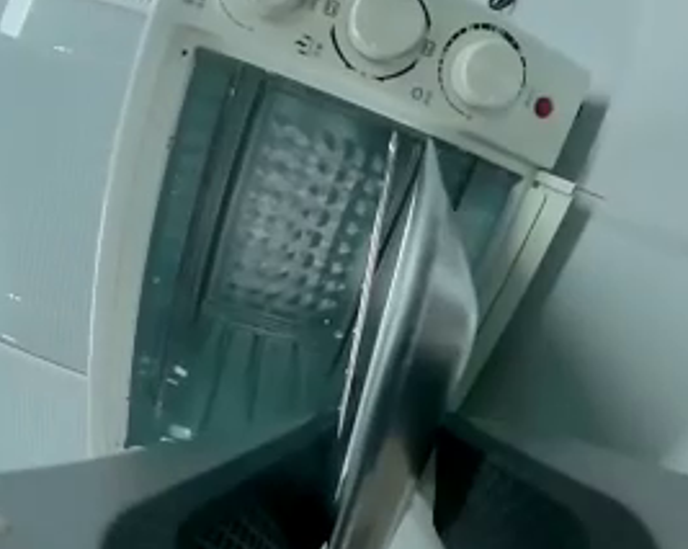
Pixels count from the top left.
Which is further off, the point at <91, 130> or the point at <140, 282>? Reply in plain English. Of the point at <91, 130> and the point at <140, 282>, the one sitting further away is the point at <91, 130>.
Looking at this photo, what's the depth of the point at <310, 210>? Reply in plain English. Along the camera's viewing axis, the point at <310, 210> is 18.1 in out.
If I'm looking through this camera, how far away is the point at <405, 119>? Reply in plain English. The camera's distance to the point at <405, 119> comes out to 7.7 in.
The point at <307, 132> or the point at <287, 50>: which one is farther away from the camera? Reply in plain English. Comparing how far the point at <307, 132> and the point at <287, 50> are from the camera, the farther is the point at <307, 132>.
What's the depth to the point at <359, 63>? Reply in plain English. The point at <359, 63> appears at a camera distance of 7.0 in.
